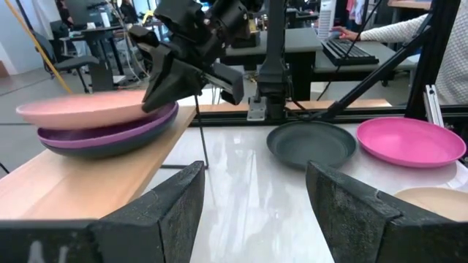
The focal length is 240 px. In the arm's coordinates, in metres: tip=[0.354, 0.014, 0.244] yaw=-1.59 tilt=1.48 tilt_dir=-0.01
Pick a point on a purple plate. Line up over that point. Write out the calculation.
Purple plate: pixel (110, 134)
Spot straight below the gripper: below the image
Offset right in the image ~ -0.173 m
Offset up in the image ~ 0.175 m
Image right, in the arm's axes = (cos(yaw), sin(yaw)) = (cos(-1.59), sin(-1.59)) = (-0.019, -1.000)
Image up, in the arm's axes = (-sin(yaw), cos(yaw)) = (1.000, -0.019)
Move = offset right * image right + offset up * image up = -0.173 * (-0.019, -1.000) + 0.175 * (1.000, -0.019) = (0.178, 0.170) m
New position = tip + move = (0.354, 0.014) + (0.178, 0.170) = (0.532, 0.184) m
Distance to move = sqrt(0.178**2 + 0.170**2) = 0.246 m
Lined up to begin with (within 0.02 m)? 0.246 >= 0.02, so no
